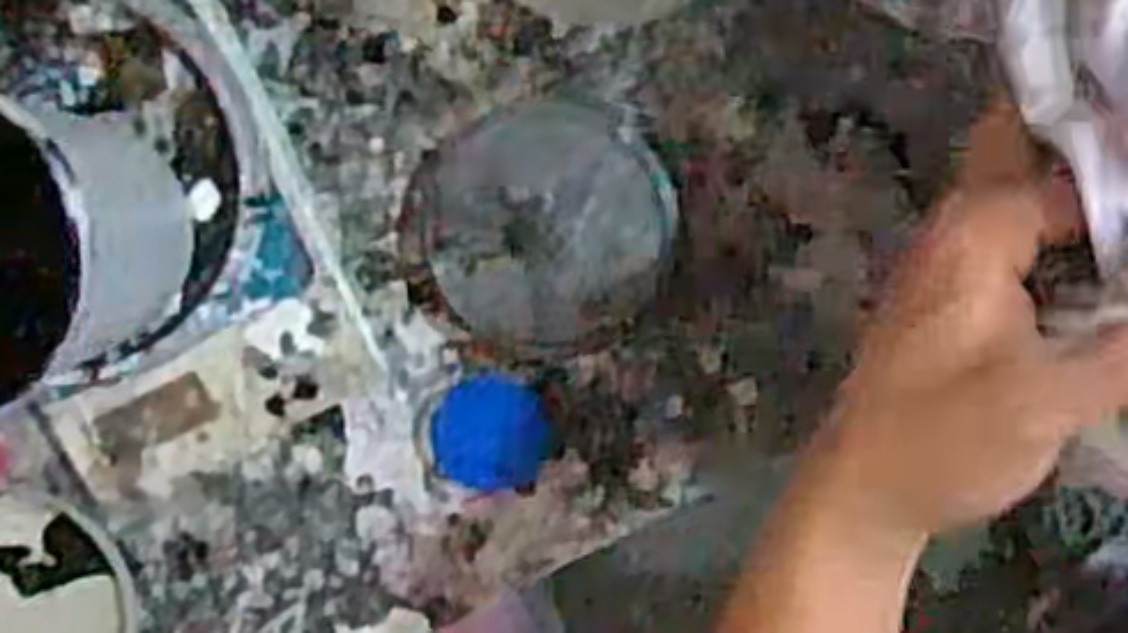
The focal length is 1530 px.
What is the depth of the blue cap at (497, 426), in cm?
61.5
